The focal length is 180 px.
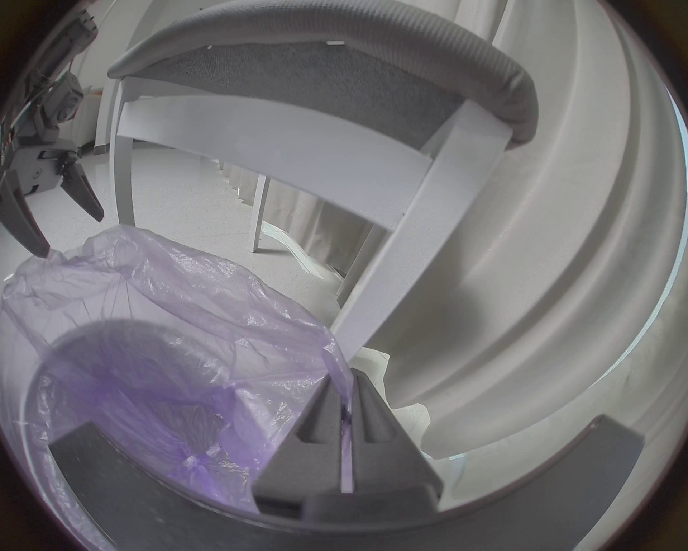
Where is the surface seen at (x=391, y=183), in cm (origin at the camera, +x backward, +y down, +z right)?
(-6.9, -3.7, 1.9)

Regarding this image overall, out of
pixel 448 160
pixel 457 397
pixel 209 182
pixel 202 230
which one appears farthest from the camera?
pixel 209 182

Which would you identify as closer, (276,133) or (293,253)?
(276,133)

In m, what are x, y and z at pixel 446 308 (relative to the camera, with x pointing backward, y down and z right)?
(-0.307, 0.059, 0.185)

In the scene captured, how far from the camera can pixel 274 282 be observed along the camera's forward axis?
0.510m

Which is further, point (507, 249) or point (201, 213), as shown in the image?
point (201, 213)

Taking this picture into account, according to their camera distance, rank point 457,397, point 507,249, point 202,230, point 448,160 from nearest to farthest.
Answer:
point 448,160 → point 507,249 → point 457,397 → point 202,230

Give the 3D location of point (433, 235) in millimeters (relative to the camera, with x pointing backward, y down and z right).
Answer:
(-77, -18, 40)

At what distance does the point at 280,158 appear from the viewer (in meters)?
0.073

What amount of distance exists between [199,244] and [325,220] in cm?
41.7

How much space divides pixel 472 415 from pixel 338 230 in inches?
21.03

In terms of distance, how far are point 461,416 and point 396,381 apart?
0.469ft

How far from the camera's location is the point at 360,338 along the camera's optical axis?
0.123 m

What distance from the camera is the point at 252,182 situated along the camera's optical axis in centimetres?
76.7

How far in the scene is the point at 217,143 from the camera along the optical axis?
74mm

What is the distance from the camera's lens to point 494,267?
23.4 cm

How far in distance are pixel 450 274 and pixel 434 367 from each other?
0.158 meters

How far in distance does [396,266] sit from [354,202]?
3.6 centimetres

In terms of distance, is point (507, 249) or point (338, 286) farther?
point (338, 286)

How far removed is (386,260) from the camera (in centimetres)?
8.8

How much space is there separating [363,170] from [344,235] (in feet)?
1.569

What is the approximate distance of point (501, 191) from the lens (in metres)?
0.211

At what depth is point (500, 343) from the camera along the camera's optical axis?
7.58 inches
